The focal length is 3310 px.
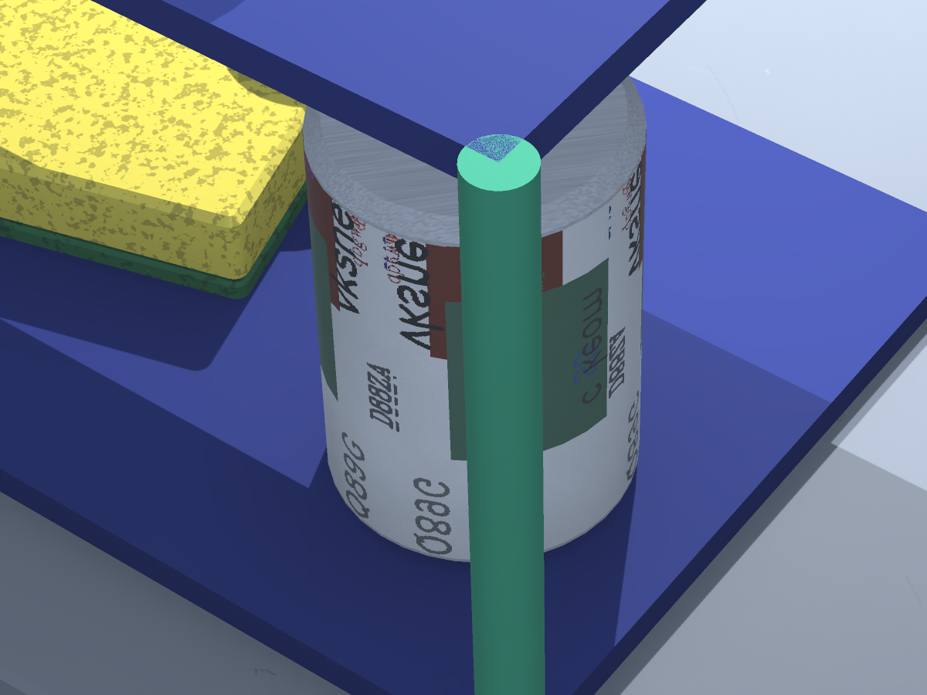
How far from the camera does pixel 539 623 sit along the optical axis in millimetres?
684

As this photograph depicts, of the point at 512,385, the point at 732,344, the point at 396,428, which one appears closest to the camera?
the point at 512,385

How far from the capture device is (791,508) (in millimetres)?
787

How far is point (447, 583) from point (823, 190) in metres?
0.161

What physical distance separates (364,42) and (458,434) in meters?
0.134

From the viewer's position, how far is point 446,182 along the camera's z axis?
694 mm

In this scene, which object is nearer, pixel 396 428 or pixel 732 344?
pixel 396 428

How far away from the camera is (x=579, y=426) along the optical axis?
2.419 feet

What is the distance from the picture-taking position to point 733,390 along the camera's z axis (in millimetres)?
801

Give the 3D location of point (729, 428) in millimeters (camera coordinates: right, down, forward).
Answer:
(64, 19, 793)

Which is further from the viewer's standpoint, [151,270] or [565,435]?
[151,270]

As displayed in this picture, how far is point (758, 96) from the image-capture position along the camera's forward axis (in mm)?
888

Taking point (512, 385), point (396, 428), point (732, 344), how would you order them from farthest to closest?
1. point (732, 344)
2. point (396, 428)
3. point (512, 385)

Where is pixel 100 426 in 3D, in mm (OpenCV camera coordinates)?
(-87, 19, 798)

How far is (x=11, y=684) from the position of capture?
0.757m

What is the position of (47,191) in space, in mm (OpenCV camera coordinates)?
(-104, -39, 824)

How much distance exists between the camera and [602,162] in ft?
2.286

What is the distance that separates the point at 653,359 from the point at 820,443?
0.046 metres

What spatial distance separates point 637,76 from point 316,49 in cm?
28.7

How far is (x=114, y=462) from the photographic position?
789 millimetres

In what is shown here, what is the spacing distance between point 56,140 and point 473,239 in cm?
25.0

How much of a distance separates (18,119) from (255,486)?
12.1cm
